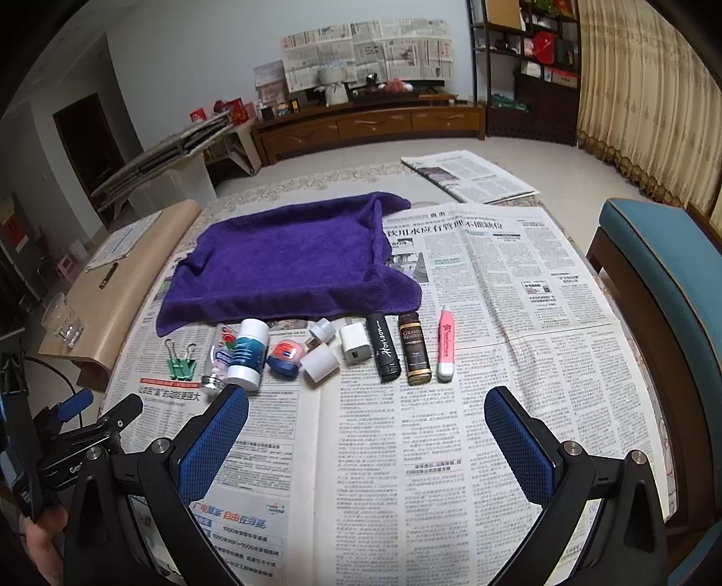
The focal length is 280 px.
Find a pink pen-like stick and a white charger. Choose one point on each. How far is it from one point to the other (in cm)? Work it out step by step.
Pink pen-like stick: pixel (446, 344), depth ≈ 26.3 cm
White charger: pixel (354, 348), depth ≈ 26.3 cm
Difference across the image ≈ 8.9 cm
Depth difference = 26.3 - 26.3 = 0.0 cm
Total distance = √(difference across the image² + depth difference²) = √(8.9² + 0.0²) = 8.9 cm
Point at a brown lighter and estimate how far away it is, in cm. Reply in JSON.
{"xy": [414, 350], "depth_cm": 26.6}
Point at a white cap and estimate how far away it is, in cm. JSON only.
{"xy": [322, 363], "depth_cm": 25.6}
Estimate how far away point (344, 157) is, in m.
1.775
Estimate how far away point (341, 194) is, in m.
0.519
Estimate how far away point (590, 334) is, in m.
0.247
